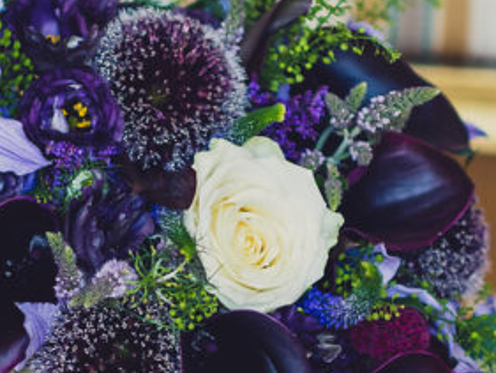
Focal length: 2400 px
The white rose seen at 258,223 and the floral arrangement seen at 256,297 are 2.9cm apart.
The width of the white rose seen at 258,223 is 6.4cm.
